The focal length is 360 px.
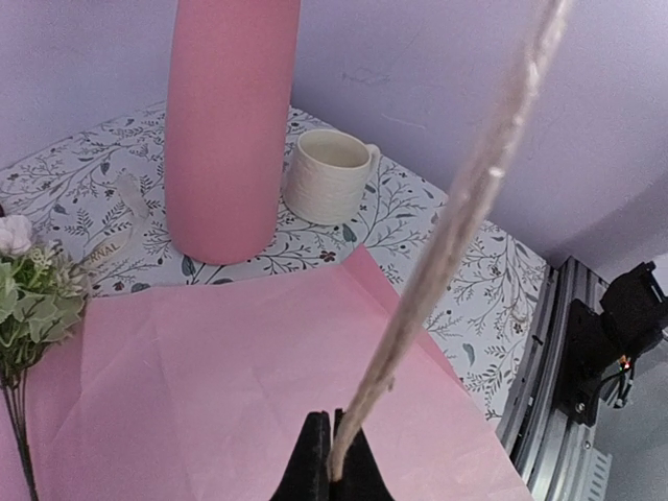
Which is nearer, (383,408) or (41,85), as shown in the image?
(383,408)

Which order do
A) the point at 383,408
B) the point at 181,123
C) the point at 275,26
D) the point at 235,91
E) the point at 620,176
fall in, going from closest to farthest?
the point at 275,26 < the point at 235,91 < the point at 181,123 < the point at 383,408 < the point at 620,176

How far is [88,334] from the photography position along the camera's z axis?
26.0cm

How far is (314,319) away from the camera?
1.112 ft

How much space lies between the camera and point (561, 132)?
0.451m

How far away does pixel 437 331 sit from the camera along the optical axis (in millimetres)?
362

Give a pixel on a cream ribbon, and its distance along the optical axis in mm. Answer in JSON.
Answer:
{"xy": [115, 245], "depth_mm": 341}

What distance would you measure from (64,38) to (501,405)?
2.364ft

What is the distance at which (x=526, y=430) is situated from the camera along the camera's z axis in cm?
29.6

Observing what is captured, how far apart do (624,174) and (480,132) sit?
0.830 ft

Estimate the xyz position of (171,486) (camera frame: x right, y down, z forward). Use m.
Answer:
(-0.116, 0.176, 0.201)

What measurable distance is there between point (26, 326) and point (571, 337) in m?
0.588

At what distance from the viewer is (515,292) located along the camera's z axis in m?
0.433

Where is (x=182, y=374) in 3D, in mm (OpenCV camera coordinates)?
(-123, 106, 265)

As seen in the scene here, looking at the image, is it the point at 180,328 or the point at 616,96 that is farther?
the point at 616,96

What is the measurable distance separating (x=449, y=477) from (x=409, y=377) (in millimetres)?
103

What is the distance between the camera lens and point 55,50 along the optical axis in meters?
0.347

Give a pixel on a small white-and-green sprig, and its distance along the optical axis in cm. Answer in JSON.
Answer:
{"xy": [31, 292], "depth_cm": 20.0}

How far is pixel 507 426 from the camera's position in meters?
0.297
